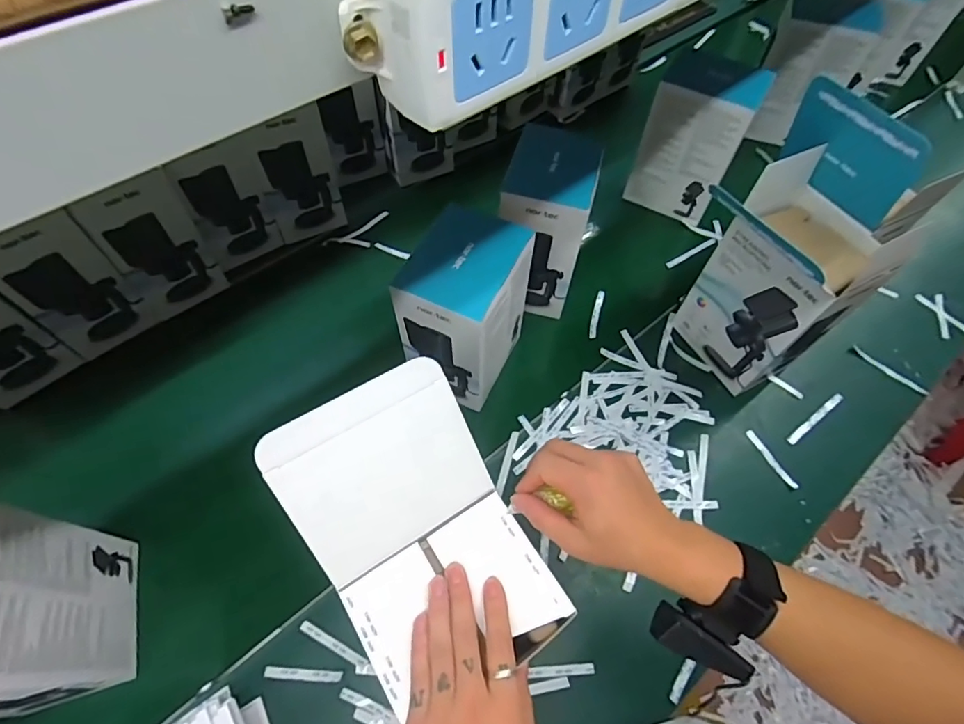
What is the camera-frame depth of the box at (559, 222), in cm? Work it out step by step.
Opposite edges: (574, 132), (527, 312)
Real size parallel to the image plane ~ 28.0 cm
Size in the image = sqrt((574 - 527)**2 + (312 - 132)**2) = 186 px
Focal length ~ 500 px
Distance from the camera = focal length * real size / size in the image = 500 * 28.0 / 186 = 75.3 cm
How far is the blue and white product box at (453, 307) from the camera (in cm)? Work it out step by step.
Opposite edges: (534, 233), (451, 389)
Real size parallel to the image plane ~ 23.6 cm
Size in the image = sqrt((534 - 451)**2 + (389 - 233)**2) = 177 px
Distance from the camera = focal length * real size / size in the image = 500 * 23.6 / 177 = 66.7 cm
